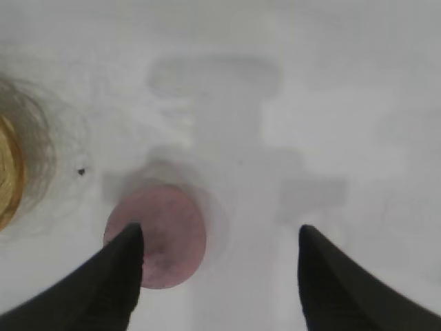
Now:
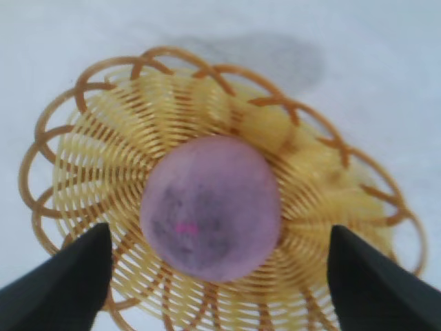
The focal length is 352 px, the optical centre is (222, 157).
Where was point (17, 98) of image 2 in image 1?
out of view
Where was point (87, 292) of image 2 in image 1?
on the gripper
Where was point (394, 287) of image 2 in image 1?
on the gripper
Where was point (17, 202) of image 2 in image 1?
out of view
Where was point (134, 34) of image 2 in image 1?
out of view
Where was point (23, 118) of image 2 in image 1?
out of view
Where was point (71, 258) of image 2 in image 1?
on the gripper
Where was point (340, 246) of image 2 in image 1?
on the gripper
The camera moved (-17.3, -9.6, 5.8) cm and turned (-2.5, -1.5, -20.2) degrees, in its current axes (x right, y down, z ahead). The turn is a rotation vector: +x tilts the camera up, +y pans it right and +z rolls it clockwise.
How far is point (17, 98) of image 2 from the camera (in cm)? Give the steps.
Match in image 1: out of view, so can't triangulate
Depth: about 19.0 cm
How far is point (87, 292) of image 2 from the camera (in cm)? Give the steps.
Match in image 1: it moves with the camera, so can't triangulate
Depth: about 10.1 cm
